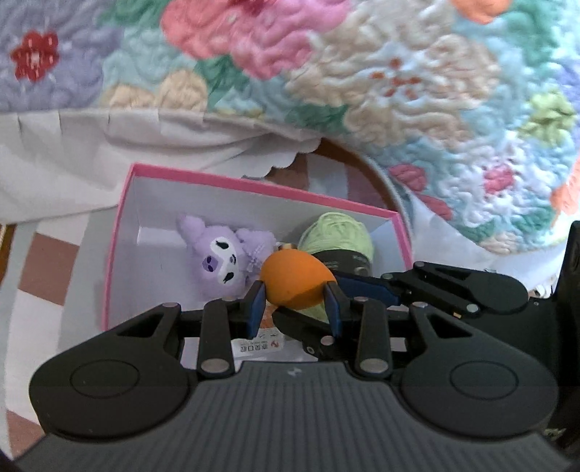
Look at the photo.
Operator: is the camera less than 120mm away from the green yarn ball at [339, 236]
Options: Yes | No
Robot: No
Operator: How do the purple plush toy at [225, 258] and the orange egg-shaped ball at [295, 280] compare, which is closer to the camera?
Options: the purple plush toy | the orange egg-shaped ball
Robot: the orange egg-shaped ball
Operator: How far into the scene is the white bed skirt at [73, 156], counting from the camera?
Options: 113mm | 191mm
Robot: 191mm
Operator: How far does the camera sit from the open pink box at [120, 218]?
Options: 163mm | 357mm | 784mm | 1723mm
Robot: 163mm
